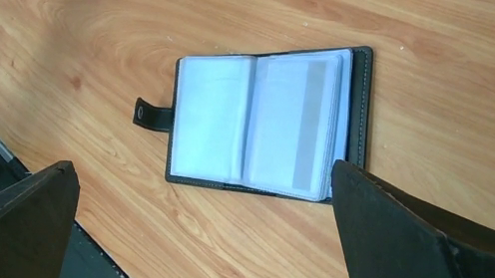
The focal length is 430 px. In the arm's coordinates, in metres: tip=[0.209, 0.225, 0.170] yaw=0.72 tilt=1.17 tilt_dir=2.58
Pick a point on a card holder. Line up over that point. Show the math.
Card holder: at (153, 118)
Spot straight below the gripper: (335, 190)
Error right in the picture ≈ -0.143 m
Error up in the picture ≈ 0.063 m
Picture right, in the arm's axes = (cos(yaw), sin(yaw)) = (cos(0.72), sin(0.72)) = (0.752, 0.659)
Picture up, in the arm's axes = (-sin(yaw), cos(yaw)) = (-0.659, 0.752)
Move = error right × picture right + error up × picture up = -0.143 × (0.752, 0.659) + 0.063 × (-0.659, 0.752) = (-0.149, -0.047) m
New position = tip + move = (0.209, 0.225) + (-0.149, -0.047) = (0.060, 0.178) m
Length of the move = √((-0.149)² + (-0.047)²) = 0.156 m
Already lined up (within 0.02 m)? 0.156 ≥ 0.02, so no
